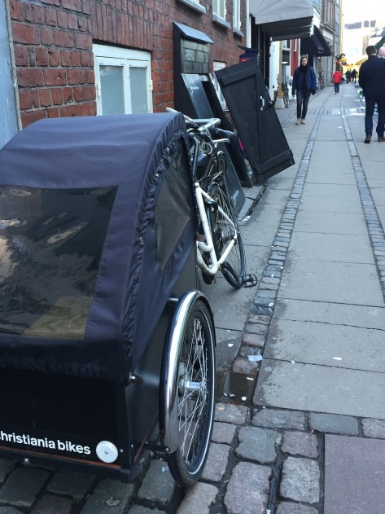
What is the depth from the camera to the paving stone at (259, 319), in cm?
377.9
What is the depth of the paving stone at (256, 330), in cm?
363.7
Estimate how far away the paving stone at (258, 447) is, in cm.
253.5
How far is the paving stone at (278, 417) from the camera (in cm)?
271.1
